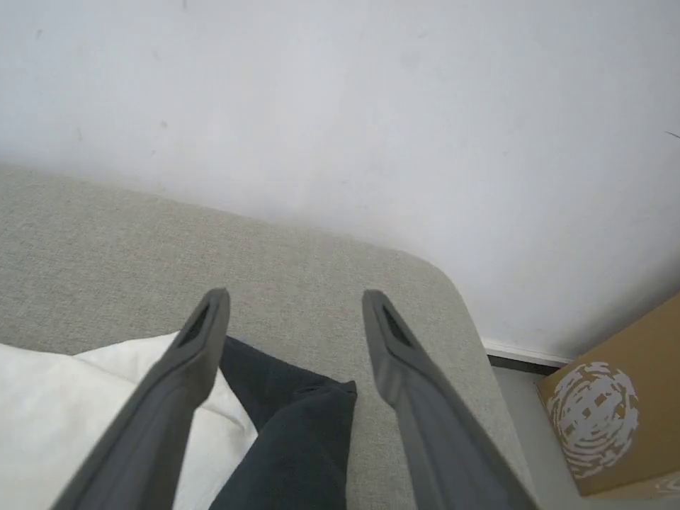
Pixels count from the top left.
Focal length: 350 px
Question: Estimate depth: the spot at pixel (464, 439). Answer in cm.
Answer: The spot at pixel (464, 439) sits about 6.4 centimeters away.

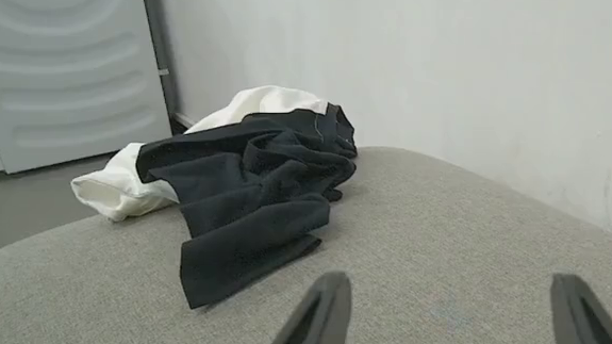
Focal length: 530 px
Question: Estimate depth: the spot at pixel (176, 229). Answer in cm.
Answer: The spot at pixel (176, 229) sits about 47.4 centimeters away.

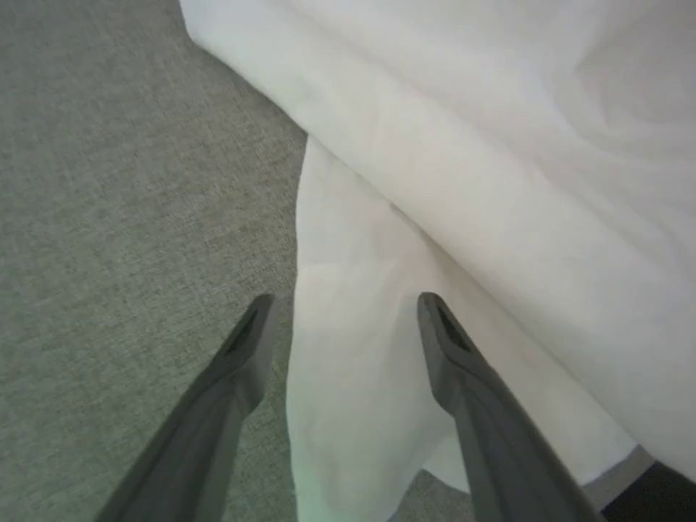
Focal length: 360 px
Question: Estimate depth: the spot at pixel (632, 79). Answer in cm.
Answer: The spot at pixel (632, 79) sits about 14.8 centimeters away.

